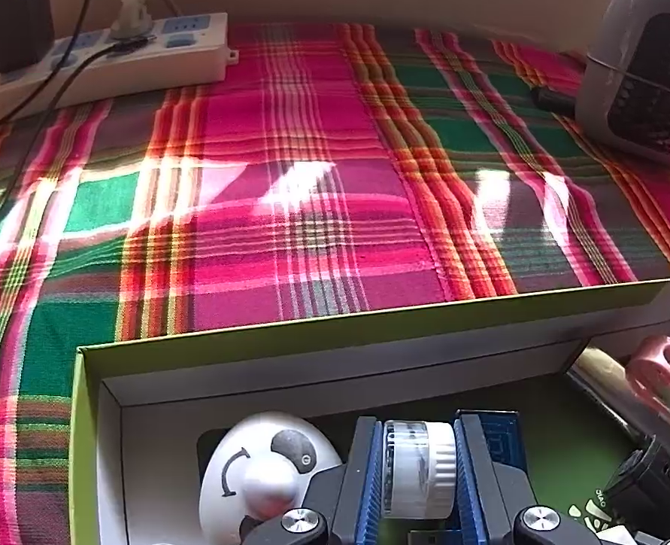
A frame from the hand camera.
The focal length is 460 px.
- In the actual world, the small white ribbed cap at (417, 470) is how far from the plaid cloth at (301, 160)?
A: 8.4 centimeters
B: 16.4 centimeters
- B
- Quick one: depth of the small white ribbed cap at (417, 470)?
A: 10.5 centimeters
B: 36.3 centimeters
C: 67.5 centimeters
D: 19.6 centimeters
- A
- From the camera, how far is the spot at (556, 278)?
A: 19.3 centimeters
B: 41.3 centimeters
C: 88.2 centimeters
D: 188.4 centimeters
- A
